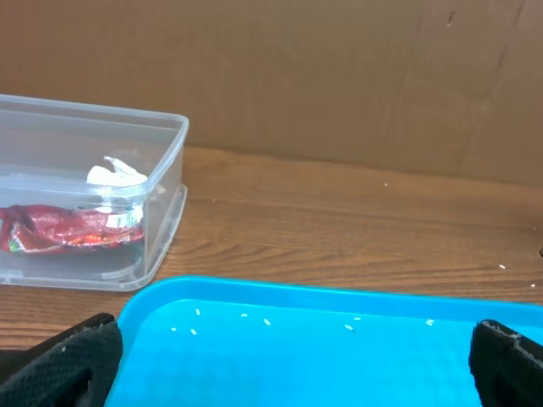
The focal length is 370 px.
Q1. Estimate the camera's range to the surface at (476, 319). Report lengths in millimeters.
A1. Estimated at 329 mm.

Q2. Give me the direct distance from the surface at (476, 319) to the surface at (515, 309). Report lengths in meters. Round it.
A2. roughly 0.04 m

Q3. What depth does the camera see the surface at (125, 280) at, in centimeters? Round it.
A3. Maybe 32 cm.

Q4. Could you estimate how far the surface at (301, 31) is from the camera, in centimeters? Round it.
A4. That's 52 cm.

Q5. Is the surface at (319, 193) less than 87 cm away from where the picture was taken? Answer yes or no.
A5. Yes

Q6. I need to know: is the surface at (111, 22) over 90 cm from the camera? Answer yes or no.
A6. No

